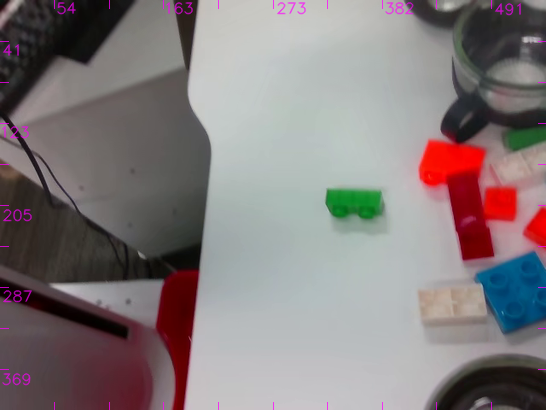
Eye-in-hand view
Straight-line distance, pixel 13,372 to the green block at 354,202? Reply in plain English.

Best guess: 362 millimeters.

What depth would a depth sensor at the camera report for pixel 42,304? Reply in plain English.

Maybe 522 millimeters.

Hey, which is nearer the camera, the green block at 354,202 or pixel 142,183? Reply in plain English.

the green block at 354,202

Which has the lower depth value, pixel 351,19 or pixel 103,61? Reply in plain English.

Should be pixel 351,19.

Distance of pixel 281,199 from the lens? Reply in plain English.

Maybe 325 millimeters.

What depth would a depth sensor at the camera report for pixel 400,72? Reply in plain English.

The camera is 338 millimeters from pixel 400,72.

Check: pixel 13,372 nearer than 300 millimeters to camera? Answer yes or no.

no

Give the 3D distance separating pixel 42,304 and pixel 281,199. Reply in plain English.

Looks like 326 millimeters.

